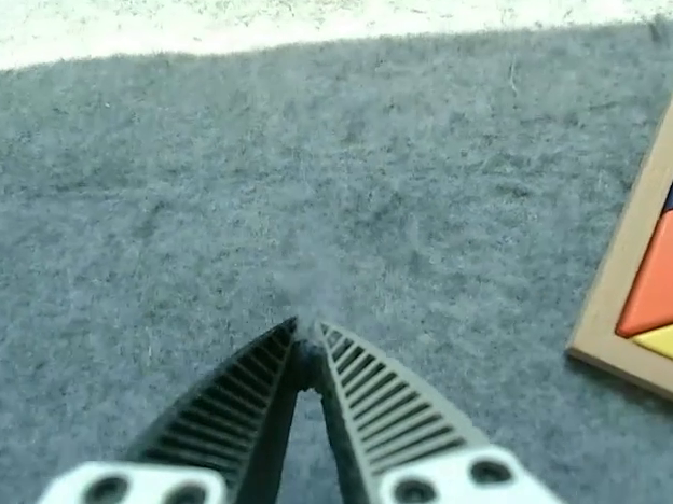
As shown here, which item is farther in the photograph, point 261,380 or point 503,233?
point 503,233

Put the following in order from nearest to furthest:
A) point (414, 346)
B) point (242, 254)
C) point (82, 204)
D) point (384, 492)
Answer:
point (384, 492)
point (414, 346)
point (242, 254)
point (82, 204)

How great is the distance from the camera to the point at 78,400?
0.549 feet

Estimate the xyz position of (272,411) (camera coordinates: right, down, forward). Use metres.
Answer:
(-0.013, 0.033, 0.100)

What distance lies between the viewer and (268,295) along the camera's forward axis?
17.5cm

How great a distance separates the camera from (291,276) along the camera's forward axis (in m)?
0.178

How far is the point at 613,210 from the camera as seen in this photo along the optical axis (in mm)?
177

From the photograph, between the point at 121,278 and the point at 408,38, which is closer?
the point at 121,278

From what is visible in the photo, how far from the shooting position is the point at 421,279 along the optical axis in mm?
174

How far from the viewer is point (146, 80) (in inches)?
9.25

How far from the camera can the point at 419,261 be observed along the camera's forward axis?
0.580 feet

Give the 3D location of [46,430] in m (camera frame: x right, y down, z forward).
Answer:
(-0.098, 0.060, 0.164)

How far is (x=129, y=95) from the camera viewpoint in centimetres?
23.1

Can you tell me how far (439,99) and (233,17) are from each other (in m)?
0.118

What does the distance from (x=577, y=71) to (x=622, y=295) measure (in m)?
0.102

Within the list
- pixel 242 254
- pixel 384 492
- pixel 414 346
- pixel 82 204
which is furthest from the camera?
pixel 82 204

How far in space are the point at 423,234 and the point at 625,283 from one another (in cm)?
6.8

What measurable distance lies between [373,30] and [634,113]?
119 millimetres

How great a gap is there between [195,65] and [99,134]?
0.056 metres

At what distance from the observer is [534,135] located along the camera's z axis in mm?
195

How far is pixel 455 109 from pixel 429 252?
0.068m

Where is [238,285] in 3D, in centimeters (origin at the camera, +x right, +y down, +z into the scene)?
(-3.6, 1.2, 17.8)
